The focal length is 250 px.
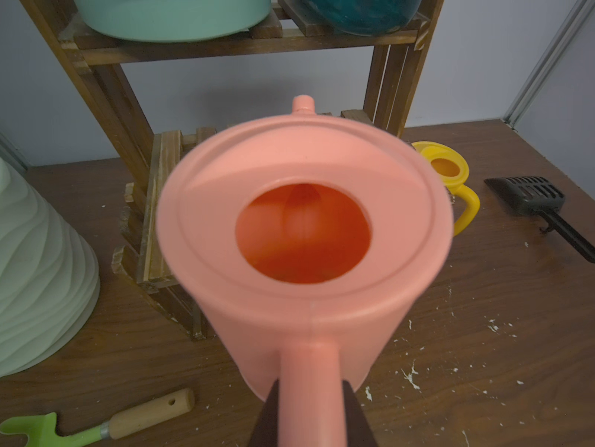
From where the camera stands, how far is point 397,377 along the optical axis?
0.30 meters

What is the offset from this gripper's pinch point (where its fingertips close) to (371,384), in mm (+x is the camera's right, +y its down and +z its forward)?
(88, 130, 204)

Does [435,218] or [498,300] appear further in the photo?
[498,300]

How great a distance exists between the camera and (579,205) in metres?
0.48

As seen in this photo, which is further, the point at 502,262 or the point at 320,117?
the point at 502,262

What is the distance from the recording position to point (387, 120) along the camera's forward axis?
310 mm

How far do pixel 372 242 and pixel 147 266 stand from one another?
199 mm

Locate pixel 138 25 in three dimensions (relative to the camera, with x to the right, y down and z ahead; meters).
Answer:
(-0.098, -0.114, 0.170)

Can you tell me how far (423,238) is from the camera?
0.249 ft

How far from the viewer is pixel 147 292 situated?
22.0 cm

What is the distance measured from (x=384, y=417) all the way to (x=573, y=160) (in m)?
0.72

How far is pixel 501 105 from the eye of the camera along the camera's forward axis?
68.1cm

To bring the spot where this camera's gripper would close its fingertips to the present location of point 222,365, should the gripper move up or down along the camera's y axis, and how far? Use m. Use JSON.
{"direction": "down", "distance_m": 0.103}

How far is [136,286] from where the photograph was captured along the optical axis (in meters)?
0.21

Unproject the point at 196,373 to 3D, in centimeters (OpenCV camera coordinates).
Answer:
(-11.8, 16.6, 29.0)

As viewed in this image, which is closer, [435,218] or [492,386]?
[435,218]

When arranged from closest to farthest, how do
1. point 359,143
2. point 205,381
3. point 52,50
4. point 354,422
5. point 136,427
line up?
point 354,422 < point 359,143 < point 52,50 < point 136,427 < point 205,381

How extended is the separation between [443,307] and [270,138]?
1.232 feet

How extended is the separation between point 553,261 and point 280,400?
574 millimetres

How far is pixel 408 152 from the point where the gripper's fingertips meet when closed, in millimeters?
94

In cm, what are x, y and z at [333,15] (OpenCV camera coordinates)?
(2.8, -14.4, 19.8)

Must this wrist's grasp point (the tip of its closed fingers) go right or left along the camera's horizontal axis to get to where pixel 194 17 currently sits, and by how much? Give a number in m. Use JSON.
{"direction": "left", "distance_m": 0.069}

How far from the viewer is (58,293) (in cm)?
31.3

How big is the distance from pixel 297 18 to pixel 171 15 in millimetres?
98

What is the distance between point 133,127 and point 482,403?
1.651 ft

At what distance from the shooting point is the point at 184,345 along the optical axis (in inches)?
12.21

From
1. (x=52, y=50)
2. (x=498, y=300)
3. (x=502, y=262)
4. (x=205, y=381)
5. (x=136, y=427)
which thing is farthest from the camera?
(x=502, y=262)
